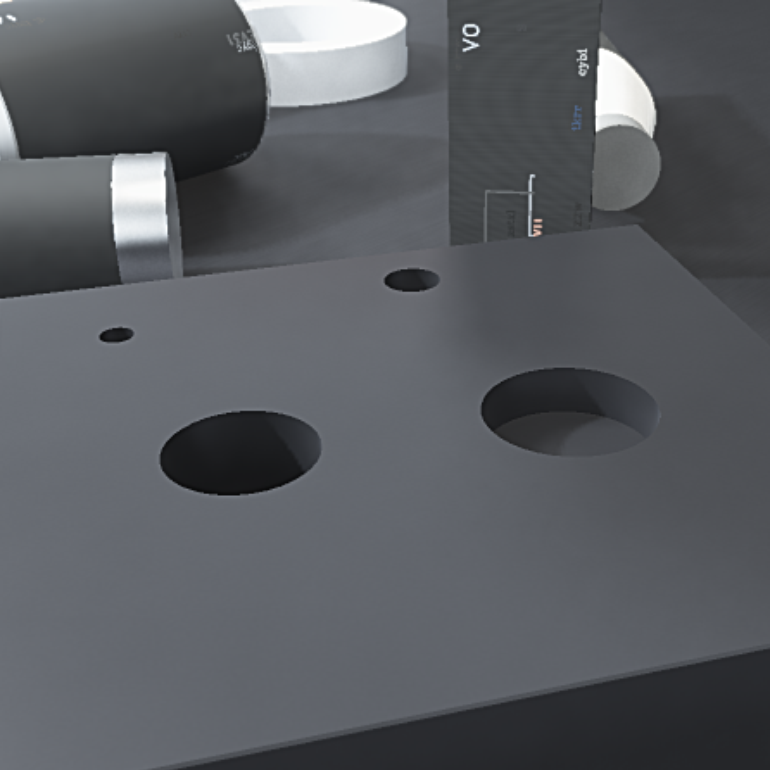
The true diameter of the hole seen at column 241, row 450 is 31 mm.
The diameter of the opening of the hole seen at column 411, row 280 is 14 mm.
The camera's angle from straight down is 61°.
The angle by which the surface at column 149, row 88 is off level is 75°.
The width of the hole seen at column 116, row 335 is 8 mm.
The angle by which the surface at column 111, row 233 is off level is 71°.
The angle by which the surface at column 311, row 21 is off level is 90°.
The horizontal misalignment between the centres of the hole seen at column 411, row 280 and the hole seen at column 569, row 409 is 73 mm.
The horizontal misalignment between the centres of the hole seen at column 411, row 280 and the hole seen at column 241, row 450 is 86 mm.
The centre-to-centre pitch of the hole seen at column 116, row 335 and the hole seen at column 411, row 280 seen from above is 73 mm.
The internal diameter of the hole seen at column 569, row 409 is 37 mm.
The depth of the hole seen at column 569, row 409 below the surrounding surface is 11 mm.
